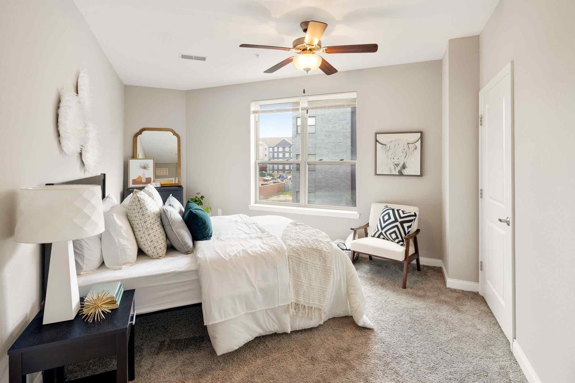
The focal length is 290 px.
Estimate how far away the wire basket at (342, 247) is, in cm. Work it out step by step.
Endpoints: (333, 241), (350, 257)
Actual size ≈ 31.3 cm
Apparent size = √((350 − 333)² + (257 − 241)²) = 23 px
Distance from the camera = focal length × actual size / apparent size = 290 × 31.3 / 23 = 394.7 cm
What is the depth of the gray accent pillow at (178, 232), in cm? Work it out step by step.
Endpoints: (162, 206), (188, 254)
Actual size ≈ 44.1 cm
Apparent size = √((188 − 162)² + (254 − 206)²) = 55 px
Distance from the camera = focal length × actual size / apparent size = 290 × 44.1 / 55 = 232.5 cm
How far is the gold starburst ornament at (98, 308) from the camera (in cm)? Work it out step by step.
Endpoints: (82, 306), (115, 306)
Actual size ≈ 18.4 cm
Apparent size = 115 − 82 = 33 px
Distance from the camera = focal length × actual size / apparent size = 290 × 18.4 / 33 = 161.7 cm
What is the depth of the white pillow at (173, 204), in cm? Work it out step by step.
Endpoints: (167, 199), (184, 210)
Actual size ≈ 20.9 cm
Apparent size = √((184 − 167)² + (210 − 199)²) = 20 px
Distance from the camera = focal length × actual size / apparent size = 290 × 20.9 / 20 = 303.1 cm
